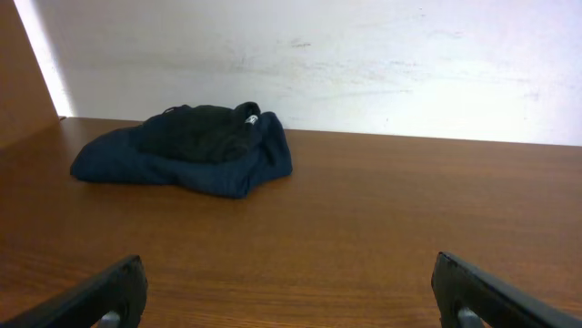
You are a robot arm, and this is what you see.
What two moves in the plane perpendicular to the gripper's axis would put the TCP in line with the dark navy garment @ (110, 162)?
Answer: The sideways and vertical offset from the gripper's axis to the dark navy garment @ (110, 162) is 25.4 centimeters to the left and 10.7 centimeters down.
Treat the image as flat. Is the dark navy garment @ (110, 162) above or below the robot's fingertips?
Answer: In the image, the dark navy garment @ (110, 162) is above the robot's fingertips.
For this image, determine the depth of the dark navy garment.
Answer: The camera is 41.2 centimeters from the dark navy garment.
